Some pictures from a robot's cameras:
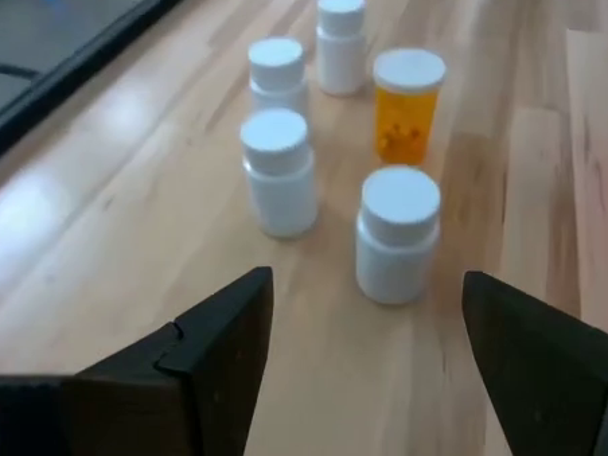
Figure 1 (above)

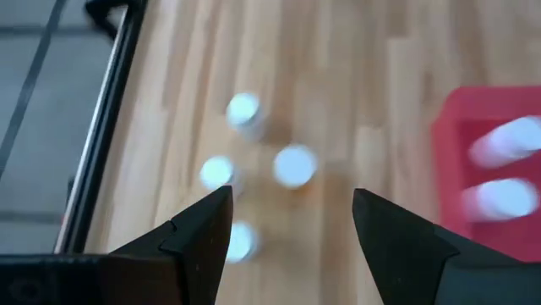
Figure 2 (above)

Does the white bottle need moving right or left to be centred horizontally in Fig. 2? left
